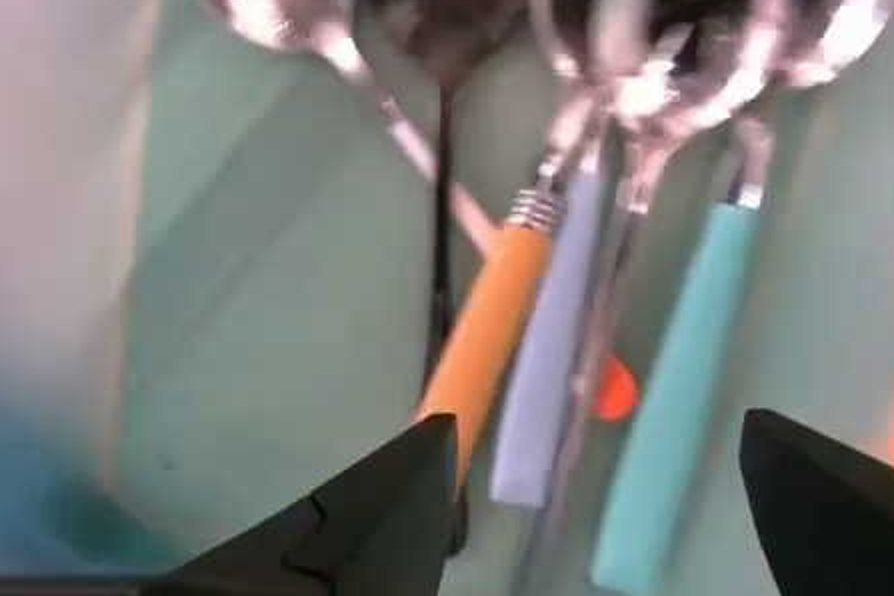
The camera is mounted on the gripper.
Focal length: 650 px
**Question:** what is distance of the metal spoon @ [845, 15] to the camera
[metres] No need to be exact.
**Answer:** Approx. 0.15 metres

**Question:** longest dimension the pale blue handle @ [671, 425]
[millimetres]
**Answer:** Approx. 110 millimetres

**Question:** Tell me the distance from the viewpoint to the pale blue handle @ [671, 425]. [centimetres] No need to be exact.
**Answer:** Approx. 17 centimetres

